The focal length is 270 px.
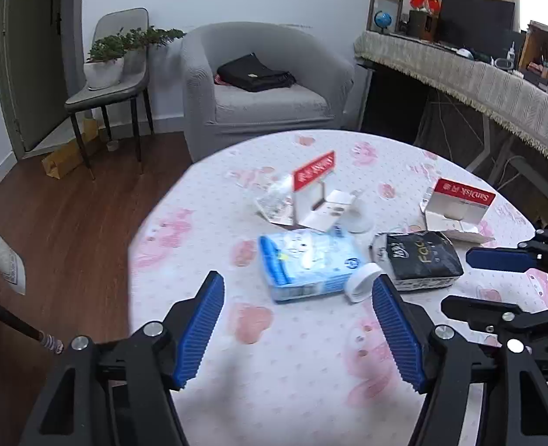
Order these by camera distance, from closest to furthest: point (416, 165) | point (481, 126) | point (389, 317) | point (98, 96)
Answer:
1. point (389, 317)
2. point (416, 165)
3. point (98, 96)
4. point (481, 126)

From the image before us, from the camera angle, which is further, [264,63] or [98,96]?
[264,63]

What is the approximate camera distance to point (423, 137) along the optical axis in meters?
1.499

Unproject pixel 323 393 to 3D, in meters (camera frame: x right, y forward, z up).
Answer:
(0.028, 0.138, -0.104)

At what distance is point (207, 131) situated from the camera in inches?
38.26

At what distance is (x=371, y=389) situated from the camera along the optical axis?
5.44 inches

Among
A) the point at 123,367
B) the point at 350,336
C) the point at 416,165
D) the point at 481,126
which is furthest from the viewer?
the point at 481,126

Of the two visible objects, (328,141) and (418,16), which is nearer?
(328,141)

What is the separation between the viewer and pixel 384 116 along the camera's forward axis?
1449mm

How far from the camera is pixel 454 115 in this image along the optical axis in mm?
1224

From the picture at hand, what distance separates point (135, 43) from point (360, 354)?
145.5 centimetres

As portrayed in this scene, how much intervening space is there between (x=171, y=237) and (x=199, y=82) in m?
0.780

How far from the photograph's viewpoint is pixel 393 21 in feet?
4.066

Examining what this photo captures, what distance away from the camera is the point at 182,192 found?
273 millimetres

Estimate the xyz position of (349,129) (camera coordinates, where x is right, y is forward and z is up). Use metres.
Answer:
(0.484, 1.622, 0.609)

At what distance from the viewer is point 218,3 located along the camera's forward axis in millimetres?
1092

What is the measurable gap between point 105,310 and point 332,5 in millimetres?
1851

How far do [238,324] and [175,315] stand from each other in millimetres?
94

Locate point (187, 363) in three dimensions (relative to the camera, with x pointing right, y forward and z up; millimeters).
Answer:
(-27, 71, -43)

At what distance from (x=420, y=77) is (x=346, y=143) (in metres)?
0.966

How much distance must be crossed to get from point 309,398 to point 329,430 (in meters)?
0.025

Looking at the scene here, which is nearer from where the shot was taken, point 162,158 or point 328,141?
point 328,141

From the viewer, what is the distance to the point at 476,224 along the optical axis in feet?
0.803
